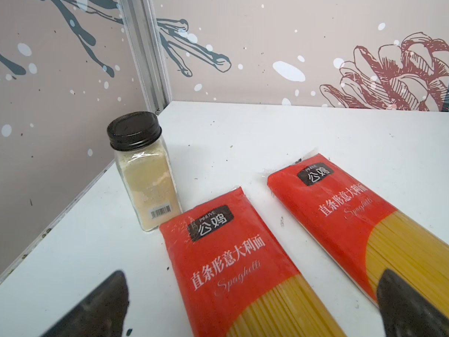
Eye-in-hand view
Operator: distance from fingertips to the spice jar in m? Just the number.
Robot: 0.158
